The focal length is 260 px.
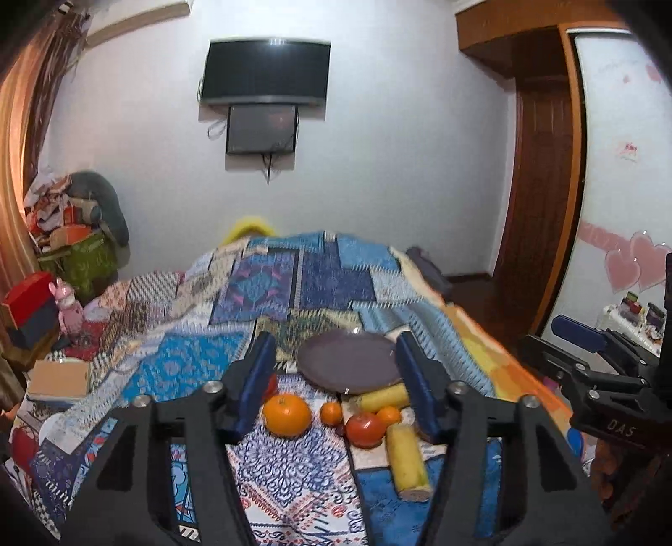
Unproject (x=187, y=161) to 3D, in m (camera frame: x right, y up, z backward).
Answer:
(-0.875, 0.640, -1.234)

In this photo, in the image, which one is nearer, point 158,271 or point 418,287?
point 418,287

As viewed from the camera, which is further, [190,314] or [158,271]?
[158,271]

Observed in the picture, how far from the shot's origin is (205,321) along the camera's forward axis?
0.54 metres

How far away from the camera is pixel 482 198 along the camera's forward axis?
1918 mm

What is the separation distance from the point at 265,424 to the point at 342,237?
2.366ft

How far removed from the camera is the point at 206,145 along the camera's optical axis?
4.048ft

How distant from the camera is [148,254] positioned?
4.420 ft

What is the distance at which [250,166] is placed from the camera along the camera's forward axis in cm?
136.5

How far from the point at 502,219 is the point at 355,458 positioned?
2.43m

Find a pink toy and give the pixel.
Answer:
(69,311)

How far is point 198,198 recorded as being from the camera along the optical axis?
1340mm

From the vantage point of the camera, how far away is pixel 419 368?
3.75 inches

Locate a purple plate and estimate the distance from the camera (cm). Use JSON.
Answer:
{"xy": [349, 361], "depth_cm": 43.6}

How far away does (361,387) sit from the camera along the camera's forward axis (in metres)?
0.36

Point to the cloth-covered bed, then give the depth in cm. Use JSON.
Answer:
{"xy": [269, 290], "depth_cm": 63.6}

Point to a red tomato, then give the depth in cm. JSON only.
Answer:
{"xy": [366, 429], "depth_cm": 26.4}

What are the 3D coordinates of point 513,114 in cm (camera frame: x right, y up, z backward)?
(160.4, 142.9, -161.9)

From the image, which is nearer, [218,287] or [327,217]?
[218,287]

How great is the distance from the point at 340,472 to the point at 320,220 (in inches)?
59.26

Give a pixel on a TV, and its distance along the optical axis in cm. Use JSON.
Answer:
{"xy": [265, 72], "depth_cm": 109.6}

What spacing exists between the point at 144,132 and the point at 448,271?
2.53m
